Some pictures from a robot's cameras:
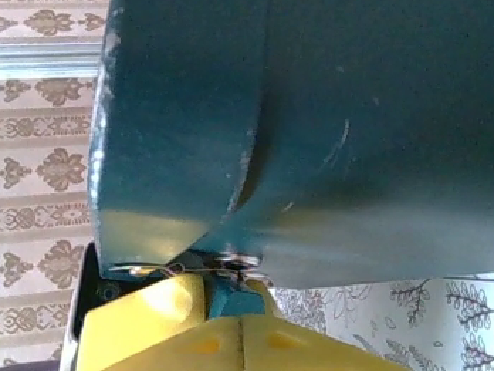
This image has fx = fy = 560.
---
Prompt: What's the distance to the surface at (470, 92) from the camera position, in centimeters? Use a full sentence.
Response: The estimated depth of the surface at (470, 92) from the camera is 6.9 centimeters.

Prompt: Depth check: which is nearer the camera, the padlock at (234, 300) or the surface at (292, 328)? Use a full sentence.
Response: The nearer to the camera, of the padlock at (234, 300) and the surface at (292, 328), is the surface at (292, 328).

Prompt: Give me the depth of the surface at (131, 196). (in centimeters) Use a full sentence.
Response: Seen from the camera, the surface at (131, 196) lies at a depth of 6.5 centimeters.

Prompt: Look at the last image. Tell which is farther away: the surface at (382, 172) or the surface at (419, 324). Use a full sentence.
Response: As for the surface at (382, 172) and the surface at (419, 324), the farther away is the surface at (419, 324).

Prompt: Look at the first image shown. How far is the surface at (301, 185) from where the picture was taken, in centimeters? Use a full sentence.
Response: The camera is separated from the surface at (301, 185) by 7.0 centimeters.

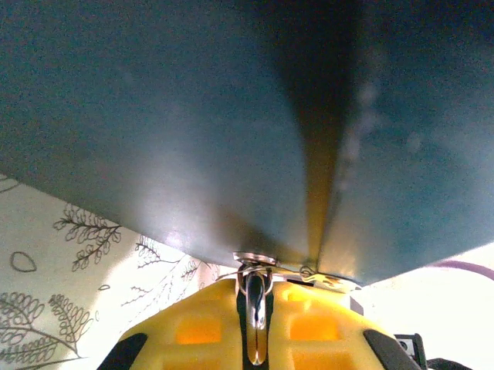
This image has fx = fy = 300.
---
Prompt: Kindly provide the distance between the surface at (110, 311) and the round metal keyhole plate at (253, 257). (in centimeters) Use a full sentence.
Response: The actual distance between the surface at (110, 311) and the round metal keyhole plate at (253, 257) is close to 4.8 centimeters.

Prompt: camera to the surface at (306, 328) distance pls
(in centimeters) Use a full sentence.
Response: The picture puts the surface at (306, 328) at a depth of 7.3 centimeters.

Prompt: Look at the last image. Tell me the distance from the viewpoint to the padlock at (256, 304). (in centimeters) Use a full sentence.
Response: The picture puts the padlock at (256, 304) at a depth of 7.5 centimeters.

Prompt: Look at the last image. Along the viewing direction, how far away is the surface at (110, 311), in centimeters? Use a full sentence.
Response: The surface at (110, 311) appears at a camera distance of 9.2 centimeters.

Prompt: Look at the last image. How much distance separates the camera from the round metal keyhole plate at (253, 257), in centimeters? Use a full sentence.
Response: The distance between the lens and the round metal keyhole plate at (253, 257) is 8.4 centimeters.

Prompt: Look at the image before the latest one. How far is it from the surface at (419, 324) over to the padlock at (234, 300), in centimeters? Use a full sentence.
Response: The segment joining the surface at (419, 324) and the padlock at (234, 300) has a length of 9.2 centimeters.

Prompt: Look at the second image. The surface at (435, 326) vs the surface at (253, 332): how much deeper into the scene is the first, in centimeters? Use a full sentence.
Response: The difference in camera distance, the surface at (435, 326) minus the surface at (253, 332), is 47.2 centimeters.

